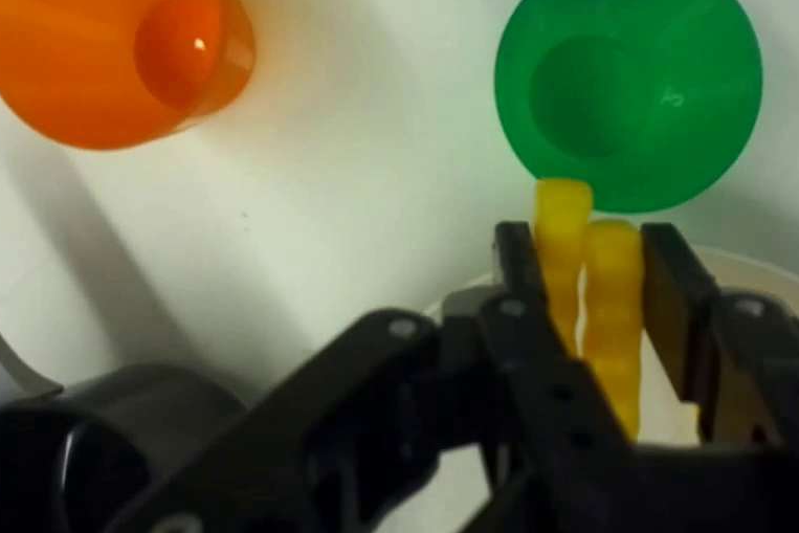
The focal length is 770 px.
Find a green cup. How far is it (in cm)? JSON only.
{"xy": [629, 62], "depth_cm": 27.5}
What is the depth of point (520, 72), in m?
0.234
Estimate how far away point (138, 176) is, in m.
0.309
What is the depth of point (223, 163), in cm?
30.7
